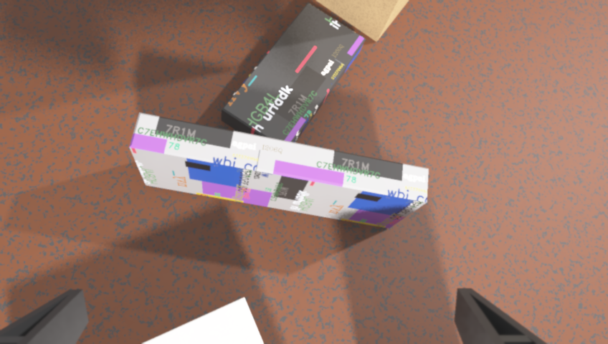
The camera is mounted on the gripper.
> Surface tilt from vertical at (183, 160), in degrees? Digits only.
1
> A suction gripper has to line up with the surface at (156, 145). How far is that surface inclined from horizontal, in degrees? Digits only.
1
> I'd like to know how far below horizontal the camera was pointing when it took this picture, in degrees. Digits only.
68
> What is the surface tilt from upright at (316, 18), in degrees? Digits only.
90
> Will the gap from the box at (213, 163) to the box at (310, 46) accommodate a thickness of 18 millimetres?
No.
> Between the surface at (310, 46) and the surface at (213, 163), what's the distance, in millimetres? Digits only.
97
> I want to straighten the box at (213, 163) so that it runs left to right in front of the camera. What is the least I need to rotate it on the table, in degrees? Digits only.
8
